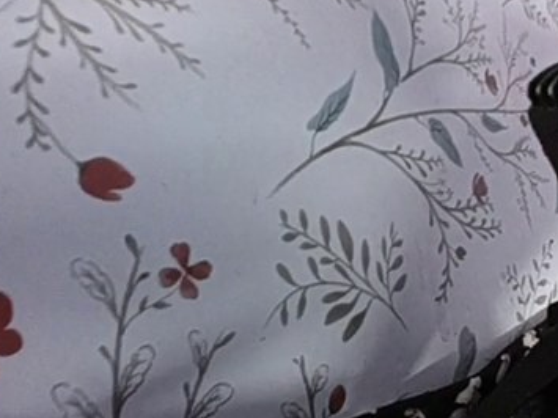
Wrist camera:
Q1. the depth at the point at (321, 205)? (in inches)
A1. Around 5.6in.

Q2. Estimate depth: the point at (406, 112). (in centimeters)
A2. The depth is 17.2cm.

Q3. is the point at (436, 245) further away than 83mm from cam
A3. Yes.

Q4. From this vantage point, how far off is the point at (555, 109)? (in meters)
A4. Close to 0.101m.

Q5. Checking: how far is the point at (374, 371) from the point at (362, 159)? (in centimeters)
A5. It's about 6.2cm.

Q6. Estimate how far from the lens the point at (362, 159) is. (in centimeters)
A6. Somewhere near 15.5cm.

